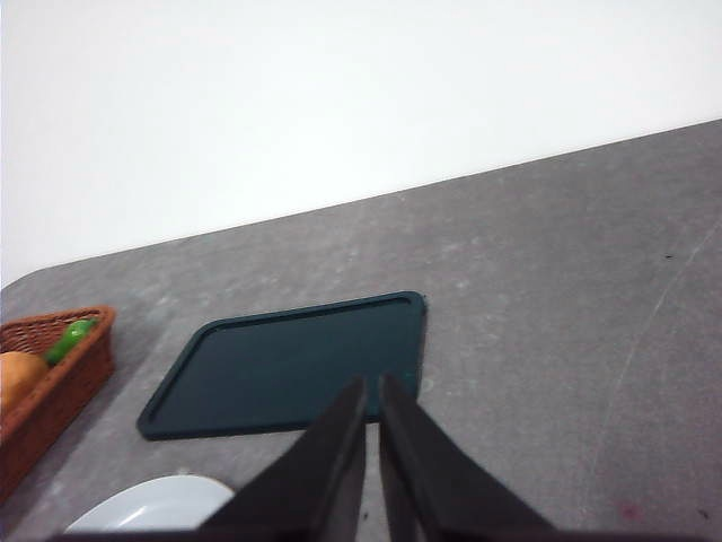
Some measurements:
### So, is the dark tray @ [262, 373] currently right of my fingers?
No

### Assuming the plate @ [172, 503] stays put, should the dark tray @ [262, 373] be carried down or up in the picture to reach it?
Down

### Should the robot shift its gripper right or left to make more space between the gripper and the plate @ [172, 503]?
Right

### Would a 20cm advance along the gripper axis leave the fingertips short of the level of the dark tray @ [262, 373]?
Yes

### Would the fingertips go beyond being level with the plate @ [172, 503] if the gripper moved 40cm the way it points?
Yes

